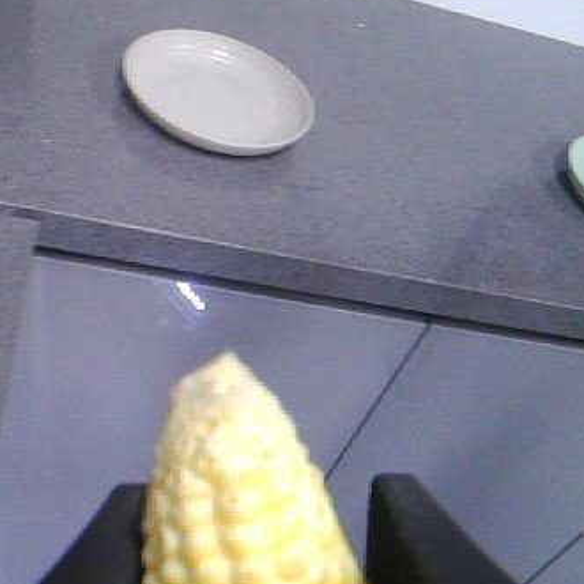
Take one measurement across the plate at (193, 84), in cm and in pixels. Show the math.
True span ≈ 19.3 cm
Opposite edges: (124, 58), (308, 127)
Span in pixels = √((308 - 124)² + (127 - 58)²) = 197 px
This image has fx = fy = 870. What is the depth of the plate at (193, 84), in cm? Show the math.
Depth = focal length × true span / span in pixels = 870 × 19.3 / 197 = 85.2 cm
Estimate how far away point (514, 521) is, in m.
1.152
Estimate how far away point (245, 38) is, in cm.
101.0
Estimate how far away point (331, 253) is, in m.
0.789
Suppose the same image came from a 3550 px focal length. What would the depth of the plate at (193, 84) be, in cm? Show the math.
Depth = focal length × true span / span in pixels = 3550 × 19.3 / 197 = 347.8 cm
